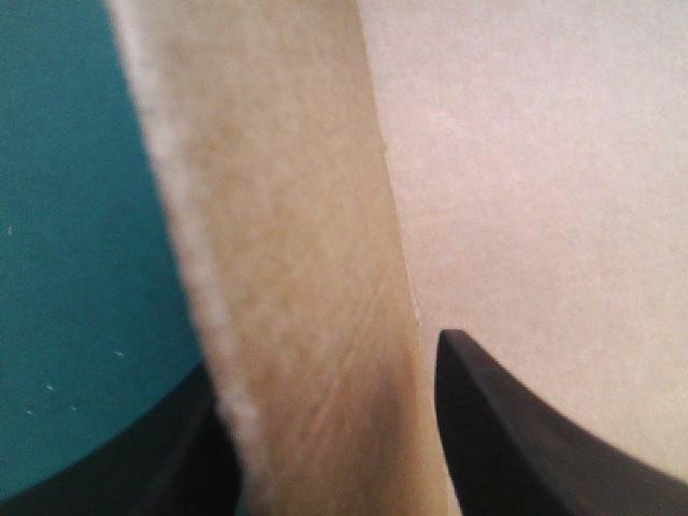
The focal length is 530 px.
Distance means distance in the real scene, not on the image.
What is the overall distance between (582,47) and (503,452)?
113 millimetres

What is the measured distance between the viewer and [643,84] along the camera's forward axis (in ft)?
0.472

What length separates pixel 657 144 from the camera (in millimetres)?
146

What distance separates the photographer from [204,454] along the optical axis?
0.272 ft

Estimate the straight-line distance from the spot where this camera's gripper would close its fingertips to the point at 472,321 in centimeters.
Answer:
5.8

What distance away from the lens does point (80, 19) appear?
0.158 m

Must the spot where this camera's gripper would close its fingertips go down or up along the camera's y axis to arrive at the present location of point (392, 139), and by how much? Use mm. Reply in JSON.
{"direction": "up", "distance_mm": 58}

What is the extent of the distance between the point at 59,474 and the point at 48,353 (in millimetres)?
132

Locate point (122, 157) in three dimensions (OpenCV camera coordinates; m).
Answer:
(-0.067, -0.023, 0.165)

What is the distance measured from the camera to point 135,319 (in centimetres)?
17.7

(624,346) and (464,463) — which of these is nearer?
(464,463)

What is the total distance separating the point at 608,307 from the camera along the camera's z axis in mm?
157

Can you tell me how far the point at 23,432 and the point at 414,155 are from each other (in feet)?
0.552

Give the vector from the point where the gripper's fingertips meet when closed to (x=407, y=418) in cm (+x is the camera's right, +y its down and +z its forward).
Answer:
(1.7, 1.9, 2.4)

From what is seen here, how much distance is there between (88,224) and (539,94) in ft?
0.465

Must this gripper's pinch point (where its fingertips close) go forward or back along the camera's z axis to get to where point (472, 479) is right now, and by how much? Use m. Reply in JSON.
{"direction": "back", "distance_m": 0.026}

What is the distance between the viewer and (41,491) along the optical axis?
64 millimetres

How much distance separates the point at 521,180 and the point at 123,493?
0.417 feet

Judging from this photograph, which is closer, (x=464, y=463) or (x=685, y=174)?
(x=464, y=463)

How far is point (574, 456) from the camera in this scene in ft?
0.231

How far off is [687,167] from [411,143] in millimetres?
74

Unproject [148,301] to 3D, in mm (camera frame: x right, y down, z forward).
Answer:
(-63, 23, 175)

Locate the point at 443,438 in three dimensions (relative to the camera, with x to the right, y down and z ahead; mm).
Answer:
(22, 43, 112)

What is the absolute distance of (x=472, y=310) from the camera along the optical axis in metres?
0.163
